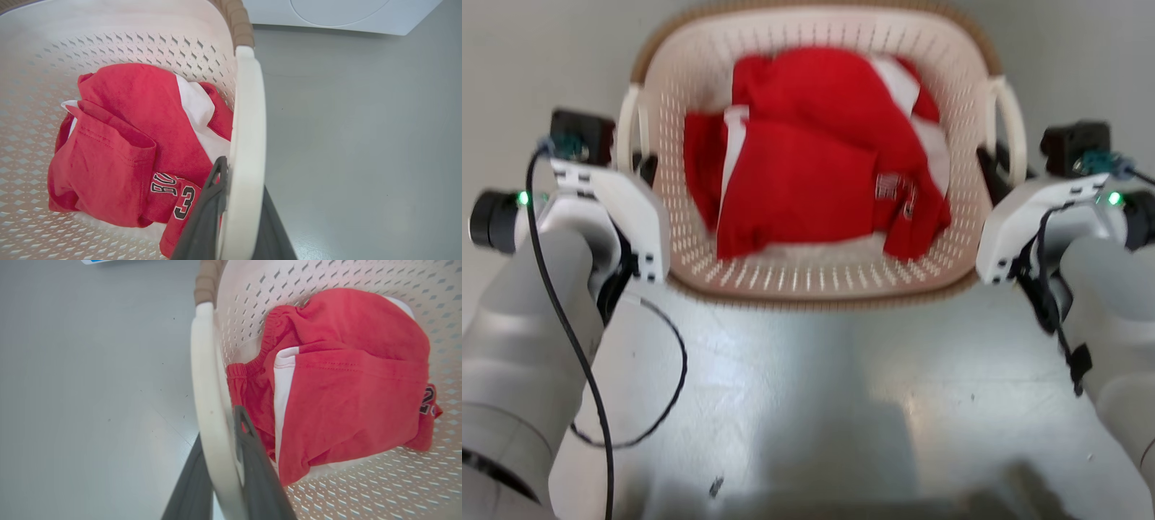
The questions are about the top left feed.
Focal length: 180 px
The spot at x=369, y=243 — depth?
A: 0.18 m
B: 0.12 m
A
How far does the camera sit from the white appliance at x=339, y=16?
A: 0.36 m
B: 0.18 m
B
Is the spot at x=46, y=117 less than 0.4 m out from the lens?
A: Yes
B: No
A
